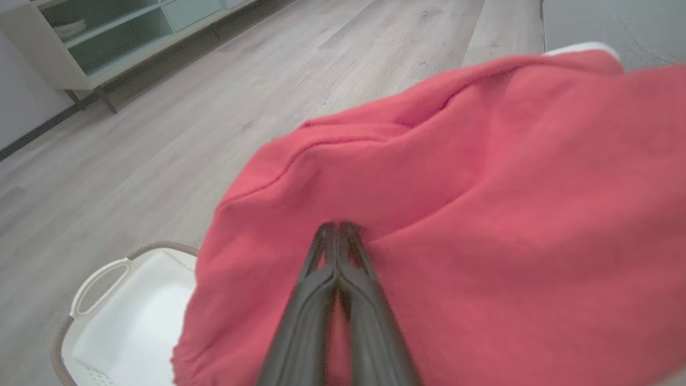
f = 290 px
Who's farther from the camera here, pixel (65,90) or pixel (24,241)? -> Farther: pixel (65,90)
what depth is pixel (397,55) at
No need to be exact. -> Maybe 1.3 m.
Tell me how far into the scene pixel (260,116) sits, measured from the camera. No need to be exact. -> Roughly 1.1 m.
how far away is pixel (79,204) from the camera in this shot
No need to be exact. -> About 0.9 m from the camera.
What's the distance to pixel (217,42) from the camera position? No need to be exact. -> About 2.0 m.
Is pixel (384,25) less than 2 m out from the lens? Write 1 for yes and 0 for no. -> 1
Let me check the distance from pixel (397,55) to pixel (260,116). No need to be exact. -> Just about 0.7 m.
